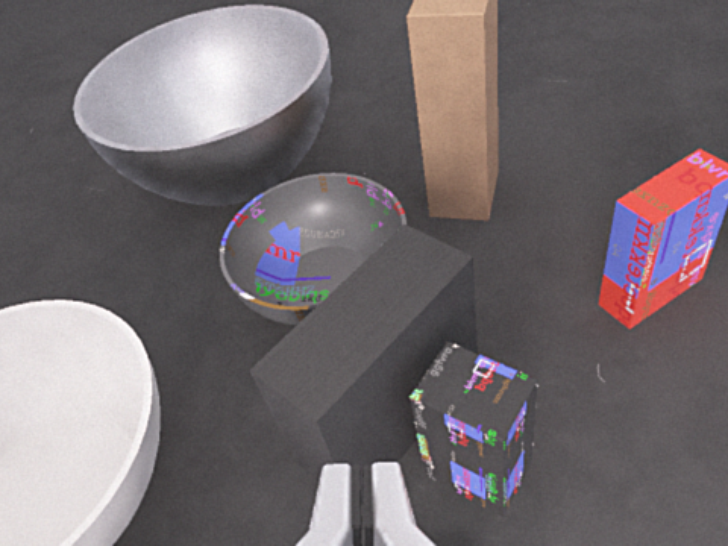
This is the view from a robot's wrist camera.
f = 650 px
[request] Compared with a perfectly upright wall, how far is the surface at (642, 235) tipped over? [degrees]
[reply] approximately 0 deg
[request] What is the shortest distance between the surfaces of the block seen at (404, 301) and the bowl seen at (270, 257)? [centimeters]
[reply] approximately 1.6 cm
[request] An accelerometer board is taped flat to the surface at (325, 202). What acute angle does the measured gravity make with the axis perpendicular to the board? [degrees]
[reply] approximately 63 deg
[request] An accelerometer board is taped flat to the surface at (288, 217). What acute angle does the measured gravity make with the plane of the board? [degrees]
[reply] approximately 33 deg
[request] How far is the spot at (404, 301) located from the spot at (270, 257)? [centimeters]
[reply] approximately 15.2 cm
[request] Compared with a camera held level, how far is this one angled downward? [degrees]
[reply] approximately 47 deg
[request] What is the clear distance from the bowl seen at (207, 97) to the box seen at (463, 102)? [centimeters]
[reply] approximately 7.0 cm
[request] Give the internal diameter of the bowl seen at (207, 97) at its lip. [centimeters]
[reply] approximately 16.4 cm
